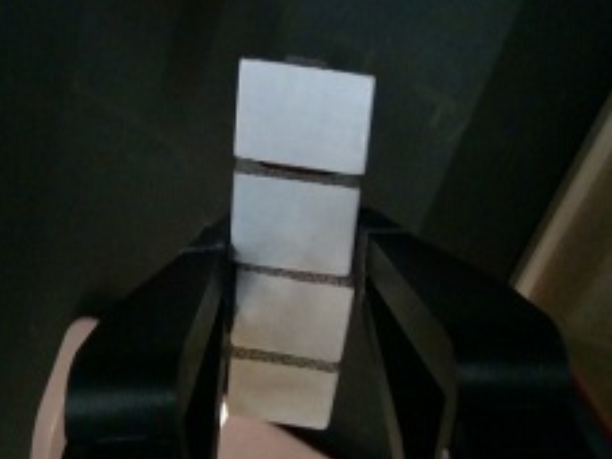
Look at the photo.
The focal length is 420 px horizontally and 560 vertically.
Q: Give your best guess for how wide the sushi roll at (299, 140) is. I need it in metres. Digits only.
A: 0.033
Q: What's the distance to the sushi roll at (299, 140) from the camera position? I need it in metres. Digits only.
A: 0.110
